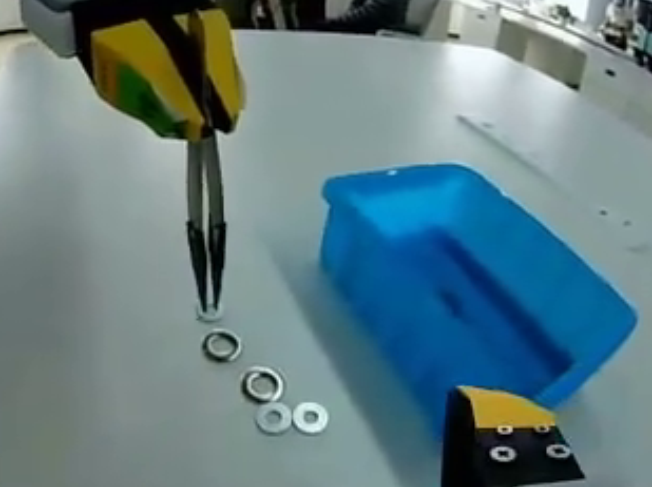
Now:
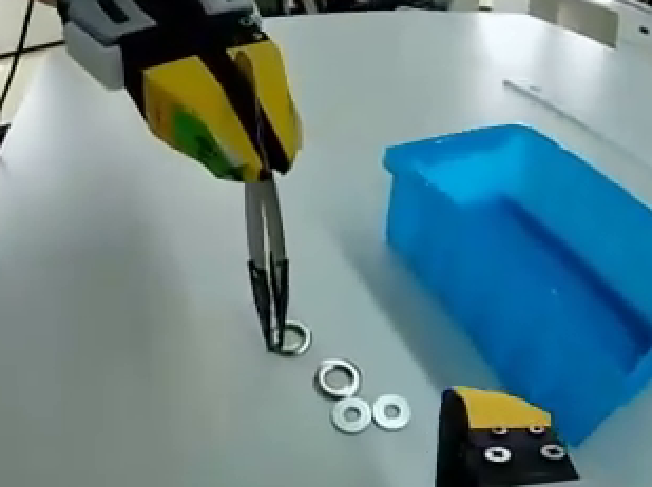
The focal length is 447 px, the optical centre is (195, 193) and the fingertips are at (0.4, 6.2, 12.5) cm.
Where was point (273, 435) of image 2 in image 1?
[202, 430]
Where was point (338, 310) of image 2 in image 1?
[268, 323]
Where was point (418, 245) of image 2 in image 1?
[349, 271]
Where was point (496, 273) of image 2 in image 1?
[414, 303]
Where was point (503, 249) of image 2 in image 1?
[430, 279]
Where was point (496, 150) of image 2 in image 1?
[433, 189]
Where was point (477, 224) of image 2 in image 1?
[407, 255]
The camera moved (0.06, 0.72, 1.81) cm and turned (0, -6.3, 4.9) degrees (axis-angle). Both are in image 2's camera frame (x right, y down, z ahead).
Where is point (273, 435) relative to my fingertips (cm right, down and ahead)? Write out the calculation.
Same point in image 1: (202, 430)
Lens distortion: too large to triangulate
Depth by eye ≈ 14.6 cm
Right of the camera ≈ 2.9 cm
Down from the camera ≈ 9.0 cm
Offset = (right, down, depth) - fingertips = (2.9, 9.0, 14.6) - (0.4, 6.2, 12.5) = (2.5, 2.8, 2.1) cm
Is that point where the fingertips would close? no
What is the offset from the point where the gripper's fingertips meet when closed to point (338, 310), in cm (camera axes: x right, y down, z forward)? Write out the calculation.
Same point in image 1: (268, 323)
Lens distortion: small
Corrected for the turn = (268, 323) rotated by (0, 6.3, -4.9) degrees = (331, 317)
Disparity in x = 331 - 338 = -7 px, too small to triangulate
Depth by eye ≈ 19.5 cm
Right of the camera ≈ 6.7 cm
Down from the camera ≈ 5.5 cm
Offset = (right, down, depth) - fingertips = (6.7, 5.5, 19.5) - (0.4, 6.2, 12.5) = (6.3, -0.7, 7.0) cm
Is that point where the fingertips would close? no
